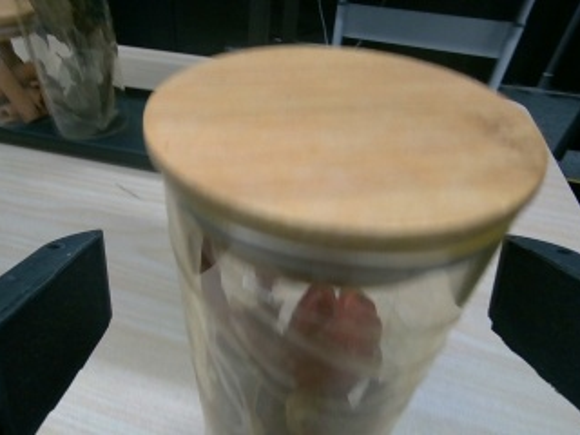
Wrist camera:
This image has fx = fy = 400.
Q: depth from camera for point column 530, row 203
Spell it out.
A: Thirty-three centimetres
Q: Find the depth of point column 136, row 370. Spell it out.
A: Nineteen centimetres
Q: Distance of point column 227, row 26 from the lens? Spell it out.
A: Two hundred seventeen centimetres
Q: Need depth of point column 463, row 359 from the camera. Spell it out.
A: Twenty-one centimetres
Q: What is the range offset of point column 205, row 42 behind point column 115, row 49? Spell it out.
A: One hundred sixty-two centimetres
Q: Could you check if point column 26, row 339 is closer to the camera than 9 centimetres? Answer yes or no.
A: Yes
